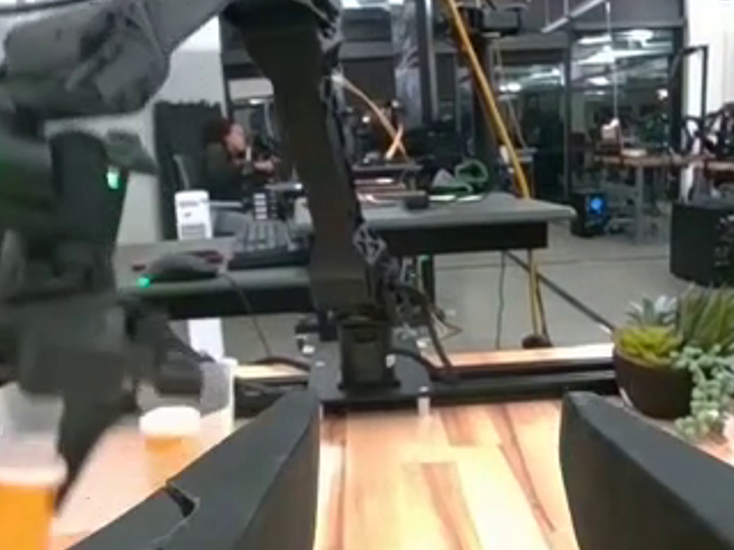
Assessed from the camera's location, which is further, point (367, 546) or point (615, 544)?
point (367, 546)

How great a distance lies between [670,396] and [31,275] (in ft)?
1.736

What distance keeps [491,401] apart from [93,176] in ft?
1.582

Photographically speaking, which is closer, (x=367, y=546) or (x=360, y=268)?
(x=367, y=546)

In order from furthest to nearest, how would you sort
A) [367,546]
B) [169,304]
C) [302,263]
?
[302,263] → [169,304] → [367,546]

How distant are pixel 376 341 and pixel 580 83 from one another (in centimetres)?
496.6

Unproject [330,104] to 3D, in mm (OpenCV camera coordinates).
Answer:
(-32, -148, 659)

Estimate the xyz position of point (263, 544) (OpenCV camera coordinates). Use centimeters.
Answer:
(-1.0, 2.6, 7.1)

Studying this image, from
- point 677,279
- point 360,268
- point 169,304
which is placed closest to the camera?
point 360,268

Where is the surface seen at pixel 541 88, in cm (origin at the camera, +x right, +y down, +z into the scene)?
(123.1, -130.8, 527.0)

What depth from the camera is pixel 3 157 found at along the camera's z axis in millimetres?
341

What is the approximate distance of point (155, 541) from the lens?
6.2 centimetres

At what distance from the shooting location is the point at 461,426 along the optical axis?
0.698 m

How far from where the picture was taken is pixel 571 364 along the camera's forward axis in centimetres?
79.8

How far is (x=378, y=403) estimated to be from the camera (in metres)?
0.747

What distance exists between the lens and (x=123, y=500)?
0.539 metres

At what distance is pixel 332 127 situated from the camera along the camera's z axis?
0.667 meters

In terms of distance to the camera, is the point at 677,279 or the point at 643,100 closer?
the point at 677,279

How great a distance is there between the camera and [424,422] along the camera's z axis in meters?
0.710

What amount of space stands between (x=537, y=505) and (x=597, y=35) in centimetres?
525.3

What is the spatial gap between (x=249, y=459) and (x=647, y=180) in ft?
18.827

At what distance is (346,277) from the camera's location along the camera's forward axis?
2.374 feet

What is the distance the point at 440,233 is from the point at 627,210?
15.299ft
